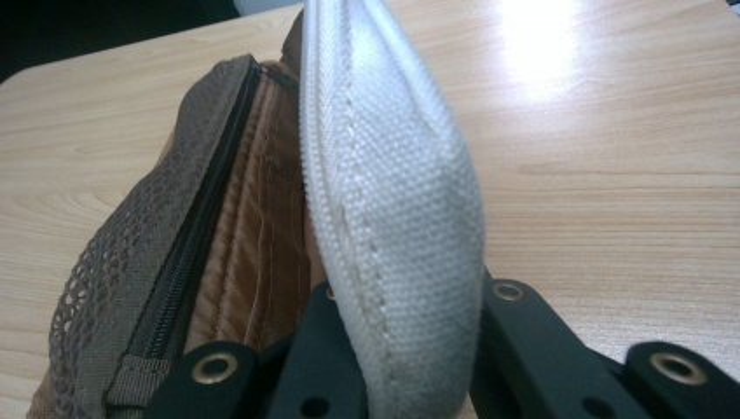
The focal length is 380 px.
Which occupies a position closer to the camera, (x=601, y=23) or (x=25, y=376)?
(x=25, y=376)

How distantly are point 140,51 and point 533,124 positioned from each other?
1.561ft

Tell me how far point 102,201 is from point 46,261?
0.163 ft

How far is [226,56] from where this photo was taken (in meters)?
0.372

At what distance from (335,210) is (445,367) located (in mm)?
33

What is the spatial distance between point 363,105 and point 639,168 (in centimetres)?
15.5

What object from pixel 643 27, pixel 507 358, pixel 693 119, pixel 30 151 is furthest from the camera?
pixel 30 151

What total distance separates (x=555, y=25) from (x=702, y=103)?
0.106 metres

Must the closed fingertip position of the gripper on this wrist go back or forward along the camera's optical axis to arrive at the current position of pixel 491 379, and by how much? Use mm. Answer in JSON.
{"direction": "back", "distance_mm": 44}

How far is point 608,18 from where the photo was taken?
23.4cm

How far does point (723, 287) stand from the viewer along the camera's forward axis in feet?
0.418

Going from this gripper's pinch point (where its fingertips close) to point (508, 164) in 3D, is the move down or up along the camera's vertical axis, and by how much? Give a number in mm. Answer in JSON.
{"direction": "up", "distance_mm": 28}

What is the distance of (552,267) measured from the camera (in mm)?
148

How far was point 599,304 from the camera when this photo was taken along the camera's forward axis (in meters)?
0.135

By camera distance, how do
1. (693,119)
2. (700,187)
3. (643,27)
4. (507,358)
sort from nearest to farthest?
(507,358) → (700,187) → (693,119) → (643,27)

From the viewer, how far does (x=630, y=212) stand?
0.152 m

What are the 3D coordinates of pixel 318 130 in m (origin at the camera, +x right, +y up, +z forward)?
(-0.008, 0.013, 0.063)

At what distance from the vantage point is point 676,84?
0.186 metres

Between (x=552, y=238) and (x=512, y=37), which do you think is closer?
(x=552, y=238)

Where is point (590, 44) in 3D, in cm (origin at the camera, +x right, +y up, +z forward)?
(13.1, 9.8, 22.3)

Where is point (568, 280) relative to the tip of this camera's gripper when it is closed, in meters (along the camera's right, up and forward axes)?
(0.067, -0.020, 0.031)

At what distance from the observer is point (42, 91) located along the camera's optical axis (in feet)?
1.542

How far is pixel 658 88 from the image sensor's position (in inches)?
7.40

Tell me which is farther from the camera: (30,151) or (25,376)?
(30,151)

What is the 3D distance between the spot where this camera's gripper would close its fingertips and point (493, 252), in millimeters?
64

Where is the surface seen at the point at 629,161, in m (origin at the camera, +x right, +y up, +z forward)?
(0.115, 0.021, 0.167)

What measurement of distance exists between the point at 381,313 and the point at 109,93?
46.0 centimetres
